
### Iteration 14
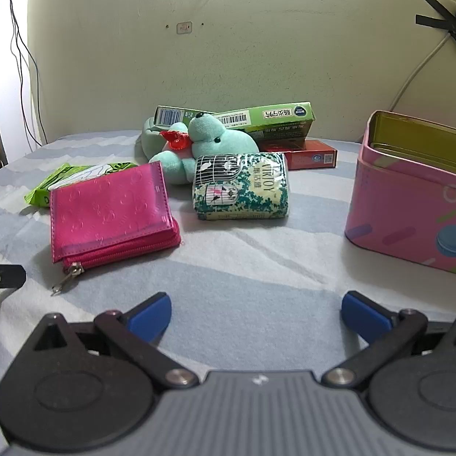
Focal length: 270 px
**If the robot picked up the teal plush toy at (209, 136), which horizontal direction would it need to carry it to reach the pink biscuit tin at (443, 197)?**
Right

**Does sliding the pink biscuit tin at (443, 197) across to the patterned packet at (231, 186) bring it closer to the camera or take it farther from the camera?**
Farther


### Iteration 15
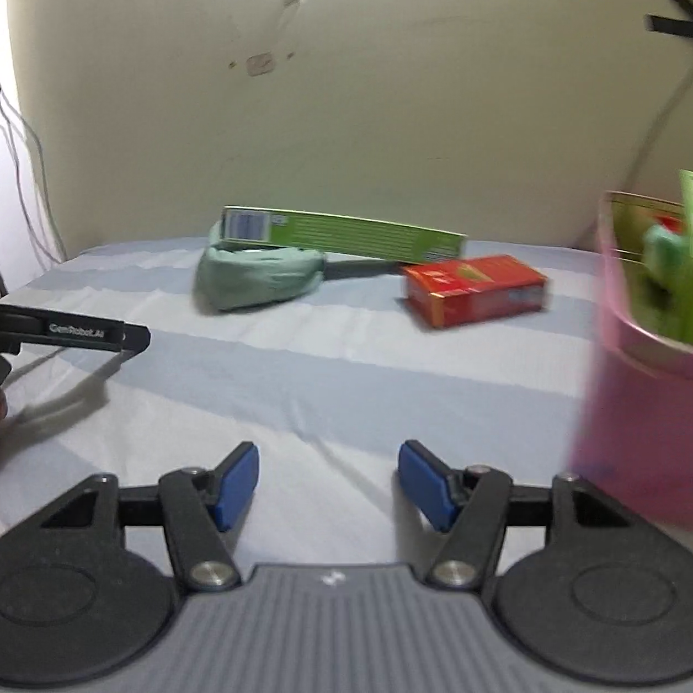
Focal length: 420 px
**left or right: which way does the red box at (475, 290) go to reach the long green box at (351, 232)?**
Left

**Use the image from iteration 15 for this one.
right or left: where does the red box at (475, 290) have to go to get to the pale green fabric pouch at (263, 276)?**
Left

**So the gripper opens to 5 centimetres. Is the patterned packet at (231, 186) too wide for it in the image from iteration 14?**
Yep

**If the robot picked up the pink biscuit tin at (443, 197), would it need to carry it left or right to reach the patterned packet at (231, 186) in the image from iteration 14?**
Left

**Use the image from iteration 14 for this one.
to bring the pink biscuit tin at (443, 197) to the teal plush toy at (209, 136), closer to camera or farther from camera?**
Farther

